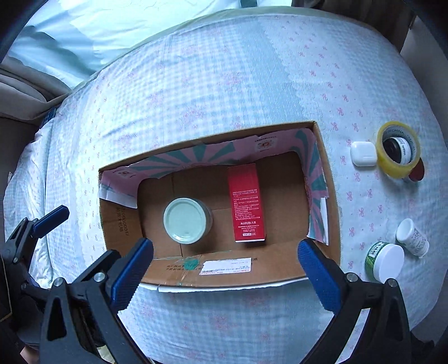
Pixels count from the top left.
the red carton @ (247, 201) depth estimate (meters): 0.23
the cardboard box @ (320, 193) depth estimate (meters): 0.18
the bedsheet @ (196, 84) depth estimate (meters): 0.30
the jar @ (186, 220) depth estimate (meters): 0.25
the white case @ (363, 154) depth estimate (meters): 0.21
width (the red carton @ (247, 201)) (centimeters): 4
